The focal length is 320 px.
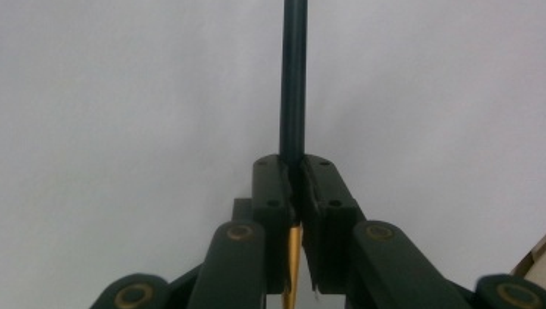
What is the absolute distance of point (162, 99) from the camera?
132 mm

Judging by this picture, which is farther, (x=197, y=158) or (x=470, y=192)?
(x=470, y=192)

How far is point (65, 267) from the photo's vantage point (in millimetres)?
130

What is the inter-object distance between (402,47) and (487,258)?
0.380ft

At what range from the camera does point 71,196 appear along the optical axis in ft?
0.42

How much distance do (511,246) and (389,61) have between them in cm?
11.7

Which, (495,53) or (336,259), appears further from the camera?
(495,53)

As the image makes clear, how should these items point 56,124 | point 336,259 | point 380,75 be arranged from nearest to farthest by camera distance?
point 336,259 → point 56,124 → point 380,75

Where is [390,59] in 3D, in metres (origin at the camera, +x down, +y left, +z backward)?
(-0.043, -0.054, -0.149)

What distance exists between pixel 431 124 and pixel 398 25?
0.05 m

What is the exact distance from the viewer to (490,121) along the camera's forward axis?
0.16m

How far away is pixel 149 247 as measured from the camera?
0.14 m

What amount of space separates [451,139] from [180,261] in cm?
13.9

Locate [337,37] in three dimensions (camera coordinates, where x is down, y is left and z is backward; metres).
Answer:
(-0.052, -0.028, -0.143)

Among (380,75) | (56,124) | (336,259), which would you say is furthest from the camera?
(380,75)

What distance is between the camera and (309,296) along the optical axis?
15.0cm

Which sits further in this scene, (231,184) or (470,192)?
(470,192)

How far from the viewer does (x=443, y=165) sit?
15.8 centimetres

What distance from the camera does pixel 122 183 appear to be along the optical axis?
132mm

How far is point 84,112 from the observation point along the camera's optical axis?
127mm

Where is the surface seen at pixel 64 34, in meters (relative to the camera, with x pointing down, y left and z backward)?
(-0.048, 0.083, -0.124)

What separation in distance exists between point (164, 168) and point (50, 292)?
71 mm

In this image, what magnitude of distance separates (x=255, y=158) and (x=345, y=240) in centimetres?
7.7
